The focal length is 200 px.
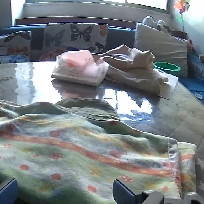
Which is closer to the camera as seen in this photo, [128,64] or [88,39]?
[128,64]

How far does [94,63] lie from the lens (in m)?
0.433

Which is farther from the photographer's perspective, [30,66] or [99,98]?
[30,66]

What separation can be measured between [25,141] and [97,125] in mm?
101

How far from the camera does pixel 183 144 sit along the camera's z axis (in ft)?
0.821

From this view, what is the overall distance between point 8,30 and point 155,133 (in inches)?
75.85

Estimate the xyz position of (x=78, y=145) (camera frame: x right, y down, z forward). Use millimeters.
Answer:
(-26, 49, 213)

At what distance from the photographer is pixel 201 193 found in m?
0.195

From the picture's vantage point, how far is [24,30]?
176.2 cm

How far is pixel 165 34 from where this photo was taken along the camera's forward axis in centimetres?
188.2

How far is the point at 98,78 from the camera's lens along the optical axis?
440 mm

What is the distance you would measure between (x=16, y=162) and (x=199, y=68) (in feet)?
6.189

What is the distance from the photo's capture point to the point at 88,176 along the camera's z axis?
17.7 cm

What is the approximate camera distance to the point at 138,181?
7.32 inches

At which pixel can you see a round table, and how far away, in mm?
(117, 99), 396 mm

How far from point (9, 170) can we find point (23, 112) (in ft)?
0.428

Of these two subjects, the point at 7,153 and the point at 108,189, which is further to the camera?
the point at 7,153

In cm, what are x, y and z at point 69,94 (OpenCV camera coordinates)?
(-6.7, -1.6, 39.5)
